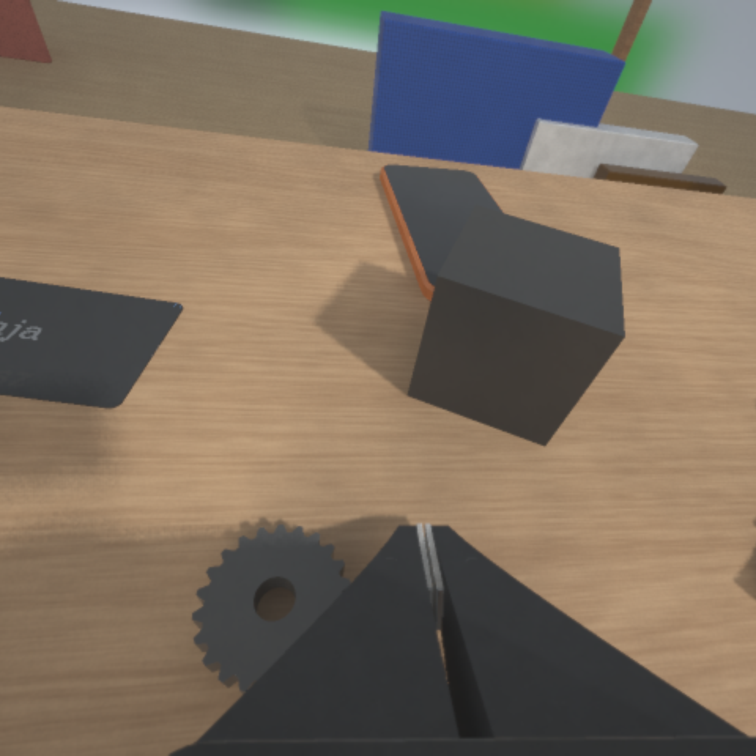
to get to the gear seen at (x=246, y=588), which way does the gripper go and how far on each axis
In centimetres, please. left: 4.2, down: 0.3 and back: 1.4
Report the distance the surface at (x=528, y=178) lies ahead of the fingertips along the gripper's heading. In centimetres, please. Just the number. 23.2
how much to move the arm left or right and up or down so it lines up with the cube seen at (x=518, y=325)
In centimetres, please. right: 2.8 and up: 5.6
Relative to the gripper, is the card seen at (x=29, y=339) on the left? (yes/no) Yes
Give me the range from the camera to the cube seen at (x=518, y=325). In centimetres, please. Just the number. 11.7
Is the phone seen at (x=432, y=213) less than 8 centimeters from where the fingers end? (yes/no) No
